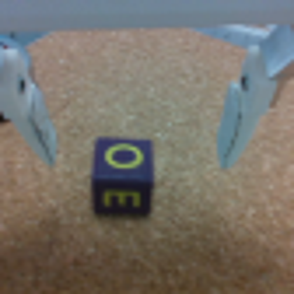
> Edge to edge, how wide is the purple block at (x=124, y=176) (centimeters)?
3.2
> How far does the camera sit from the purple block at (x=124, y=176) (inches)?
8.3
